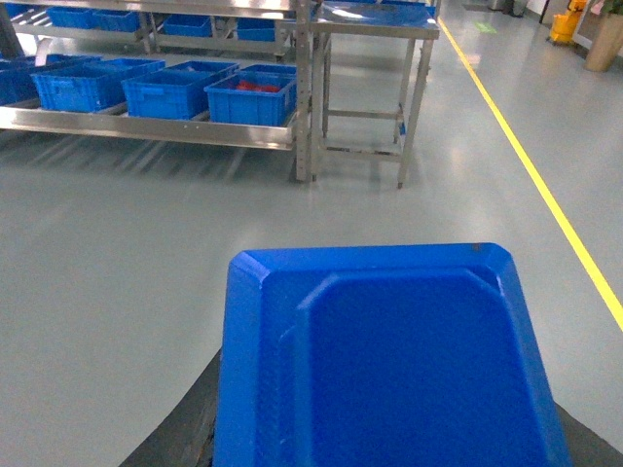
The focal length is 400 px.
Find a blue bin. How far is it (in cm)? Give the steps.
Pixel: (232, 106)
Opposite edges: (209, 95), (295, 101)
Apparent size = √((295 - 209)² + (101 - 95)²) = 86 px
Physical size ≈ 41.4 cm
Distance = focal length × physical size / apparent size = 400 × 41.4 / 86 = 192.6 cm
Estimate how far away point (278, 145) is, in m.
1.833
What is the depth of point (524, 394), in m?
0.061
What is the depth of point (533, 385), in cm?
6.2
